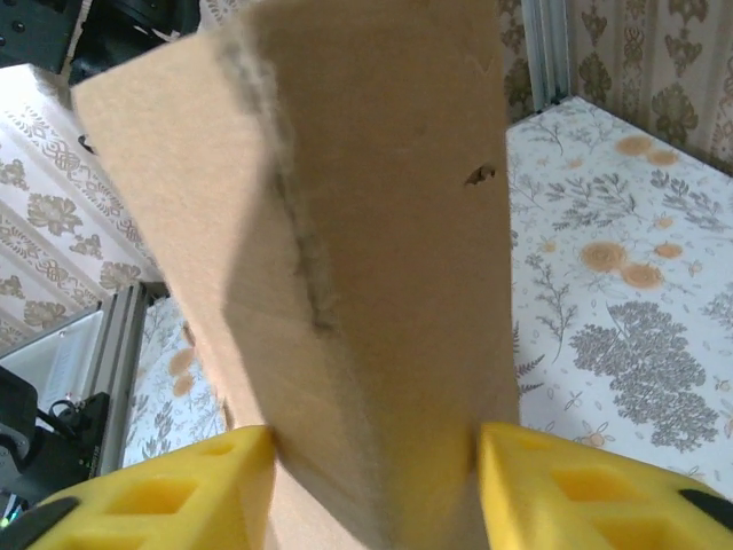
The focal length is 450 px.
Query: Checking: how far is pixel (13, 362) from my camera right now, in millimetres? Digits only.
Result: 704
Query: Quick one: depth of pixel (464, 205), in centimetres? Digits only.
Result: 7.4
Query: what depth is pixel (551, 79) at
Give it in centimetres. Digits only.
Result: 67.3
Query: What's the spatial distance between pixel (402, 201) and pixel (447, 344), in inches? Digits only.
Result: 1.1
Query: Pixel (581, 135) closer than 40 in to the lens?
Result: Yes.
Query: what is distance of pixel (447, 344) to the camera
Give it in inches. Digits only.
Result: 3.1
